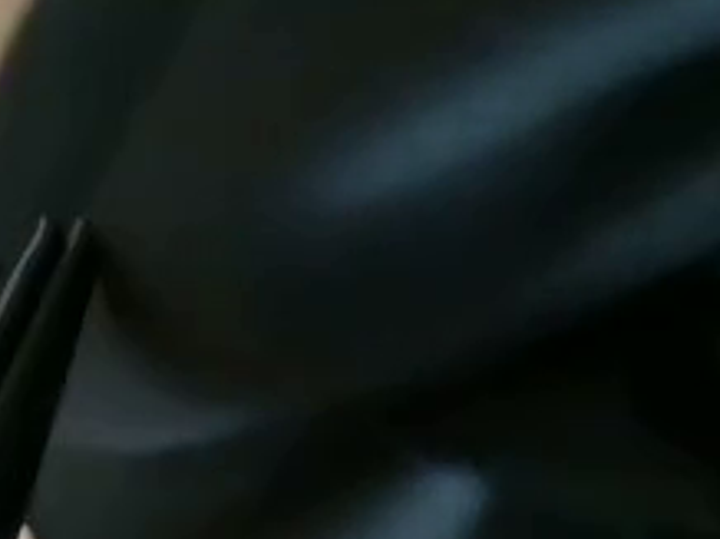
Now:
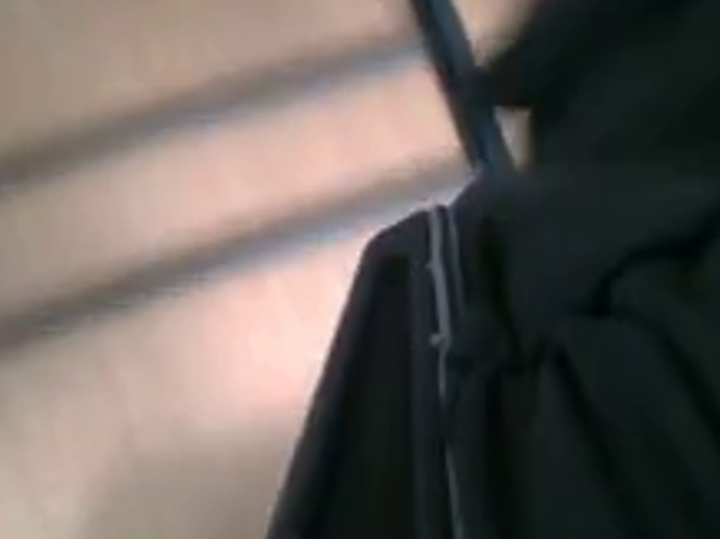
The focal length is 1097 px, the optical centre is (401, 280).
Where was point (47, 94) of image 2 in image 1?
out of view
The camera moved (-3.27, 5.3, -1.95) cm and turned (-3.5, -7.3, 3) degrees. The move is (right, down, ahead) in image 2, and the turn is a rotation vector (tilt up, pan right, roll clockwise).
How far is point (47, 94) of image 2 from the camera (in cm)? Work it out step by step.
Same point in image 1: out of view, so can't triangulate
Depth by eye ≈ 117.3 cm
